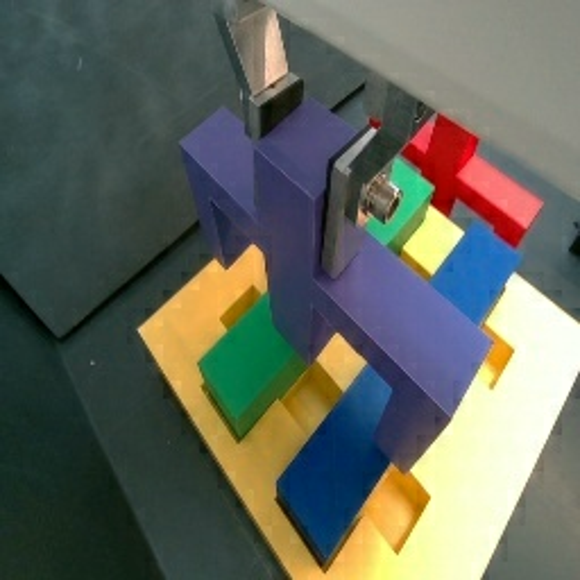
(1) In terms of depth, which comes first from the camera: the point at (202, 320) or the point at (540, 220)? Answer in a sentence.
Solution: Pretty sure it's the point at (202, 320).
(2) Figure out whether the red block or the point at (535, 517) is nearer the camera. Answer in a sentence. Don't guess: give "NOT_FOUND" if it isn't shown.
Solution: The nearer one is the point at (535, 517).
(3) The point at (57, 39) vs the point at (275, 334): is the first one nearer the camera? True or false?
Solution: False.
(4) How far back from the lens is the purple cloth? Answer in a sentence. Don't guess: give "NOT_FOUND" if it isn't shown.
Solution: NOT_FOUND
